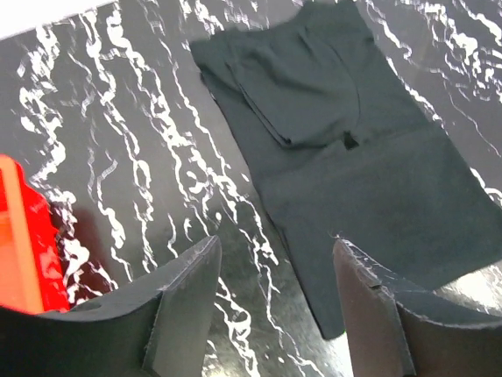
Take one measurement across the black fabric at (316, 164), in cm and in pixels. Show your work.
Physical span ≈ 24.1 cm
Endpoints: (258, 192), (423, 115)
Span in pixels = √((423 - 258)² + (192 - 115)²) = 182 px
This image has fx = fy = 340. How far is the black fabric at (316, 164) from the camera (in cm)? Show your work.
Distance from the camera = focal length × physical span / span in pixels = 340 × 24.1 / 182 = 45.0 cm
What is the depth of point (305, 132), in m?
0.43
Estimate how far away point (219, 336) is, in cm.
36.1
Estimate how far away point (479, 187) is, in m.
0.39
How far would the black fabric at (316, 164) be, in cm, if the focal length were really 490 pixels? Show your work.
Distance from the camera = focal length × physical span / span in pixels = 490 × 24.1 / 182 = 64.9 cm
